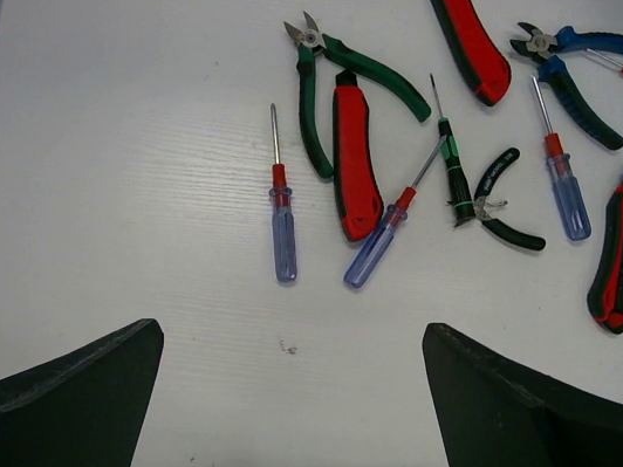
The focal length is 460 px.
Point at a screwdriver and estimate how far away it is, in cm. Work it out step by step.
Pixel: (283, 231)
Edge pixels: (273, 104), (287, 284)
Size in the image = √((287 − 273)² + (284 − 104)²) = 181 px
True size ≈ 16.2 cm
Distance = focal length × true size ÷ size in the image = 460 × 16.2 ÷ 181 = 41.2 cm
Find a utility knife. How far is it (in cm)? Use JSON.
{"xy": [351, 155], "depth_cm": 39.6}
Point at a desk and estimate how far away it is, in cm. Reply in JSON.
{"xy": [90, 167], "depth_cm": 39.1}
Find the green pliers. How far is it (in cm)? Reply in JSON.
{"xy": [370, 66], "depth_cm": 41.0}
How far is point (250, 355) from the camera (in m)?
0.391
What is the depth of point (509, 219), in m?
0.423
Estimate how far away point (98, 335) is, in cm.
38.1
